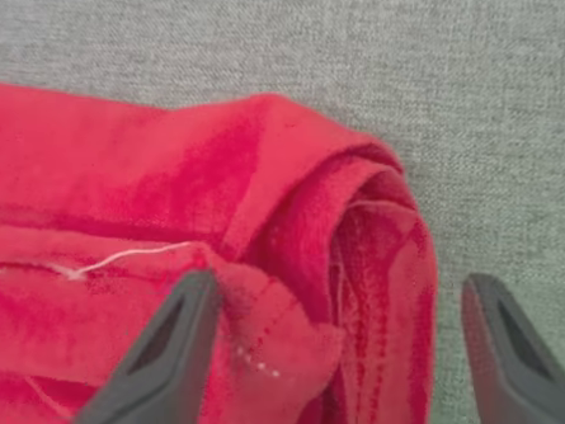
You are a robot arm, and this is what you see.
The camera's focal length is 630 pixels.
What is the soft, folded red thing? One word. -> Fabric
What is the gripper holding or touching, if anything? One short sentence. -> Its fingers are open around bunched red cloth, with no clear grip on it.
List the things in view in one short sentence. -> There is a folded red cloth item with pale stitching, a grey woven surface and two dark gripper fingers.
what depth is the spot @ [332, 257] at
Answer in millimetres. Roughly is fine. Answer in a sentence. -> In camera coordinates, the spot @ [332, 257] has a depth of 123 millimetres.
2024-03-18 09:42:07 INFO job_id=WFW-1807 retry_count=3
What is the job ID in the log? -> WFW-1807
